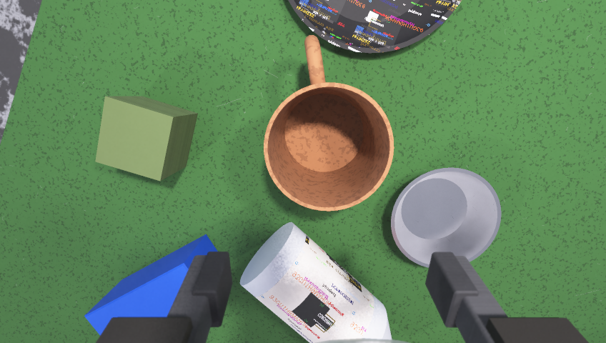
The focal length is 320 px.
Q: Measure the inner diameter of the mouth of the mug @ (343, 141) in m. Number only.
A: 0.077
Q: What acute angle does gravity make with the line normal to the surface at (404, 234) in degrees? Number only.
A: 61
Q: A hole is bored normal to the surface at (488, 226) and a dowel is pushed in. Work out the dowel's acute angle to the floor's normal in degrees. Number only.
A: 68
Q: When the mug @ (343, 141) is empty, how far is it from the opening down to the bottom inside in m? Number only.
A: 0.086
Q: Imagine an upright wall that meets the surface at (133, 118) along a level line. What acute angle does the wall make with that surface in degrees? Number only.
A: 90
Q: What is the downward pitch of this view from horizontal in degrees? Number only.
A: 76
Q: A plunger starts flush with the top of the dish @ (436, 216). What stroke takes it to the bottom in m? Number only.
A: 0.027
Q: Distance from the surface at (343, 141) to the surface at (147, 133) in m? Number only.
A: 0.161
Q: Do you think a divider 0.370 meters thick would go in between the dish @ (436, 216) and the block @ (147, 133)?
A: No.
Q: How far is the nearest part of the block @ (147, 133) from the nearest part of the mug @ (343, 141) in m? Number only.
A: 0.076
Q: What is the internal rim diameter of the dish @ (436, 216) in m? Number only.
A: 0.087
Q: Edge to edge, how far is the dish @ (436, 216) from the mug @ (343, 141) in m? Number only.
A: 0.041
